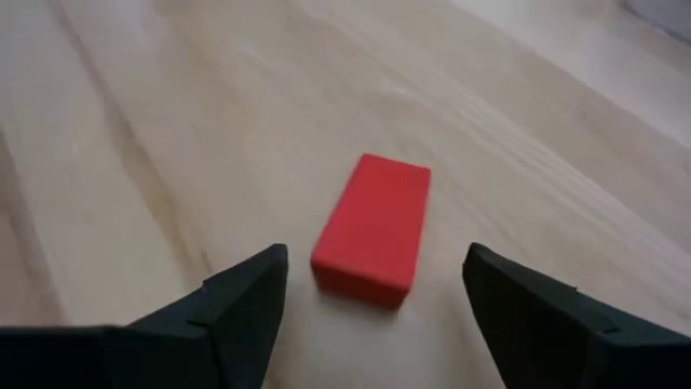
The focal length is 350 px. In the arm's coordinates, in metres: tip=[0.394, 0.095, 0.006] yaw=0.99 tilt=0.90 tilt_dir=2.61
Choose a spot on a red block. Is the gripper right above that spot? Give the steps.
Red block: pixel (371, 226)
Going straight down, the gripper lands at: (381, 255)
Error right in the picture ≈ -0.002 m
Error up in the picture ≈ 0.009 m
Picture right, in the arm's axes = (cos(yaw), sin(yaw)) = (cos(0.99), sin(0.99)) = (0.549, 0.836)
Picture up, in the arm's axes = (-sin(yaw), cos(yaw)) = (-0.836, 0.549)
Move = error right · picture right + error up · picture up = -0.002 · (0.549, 0.836) + 0.009 · (-0.836, 0.549) = (-0.009, 0.003) m
Target = tip + move = (0.394, 0.095) + (-0.009, 0.003) = (0.385, 0.098) m
Distance to move = √((-0.009)² + 0.003²) = 0.009 m
Lined up (within 0.02 m)? 0.009 < 0.02, so yes
